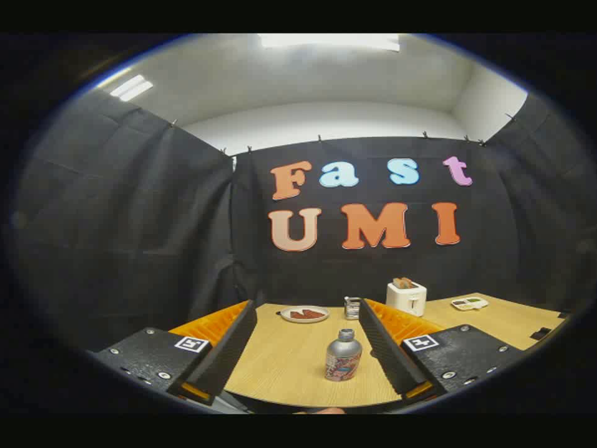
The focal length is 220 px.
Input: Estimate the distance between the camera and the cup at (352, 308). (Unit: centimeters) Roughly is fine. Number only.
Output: 65
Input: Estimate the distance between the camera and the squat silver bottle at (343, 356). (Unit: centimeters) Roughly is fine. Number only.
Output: 24
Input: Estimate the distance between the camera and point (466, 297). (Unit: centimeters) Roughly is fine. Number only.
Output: 68
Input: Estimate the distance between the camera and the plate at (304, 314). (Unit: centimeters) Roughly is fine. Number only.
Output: 69
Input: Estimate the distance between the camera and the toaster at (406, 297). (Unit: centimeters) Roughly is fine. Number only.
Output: 54
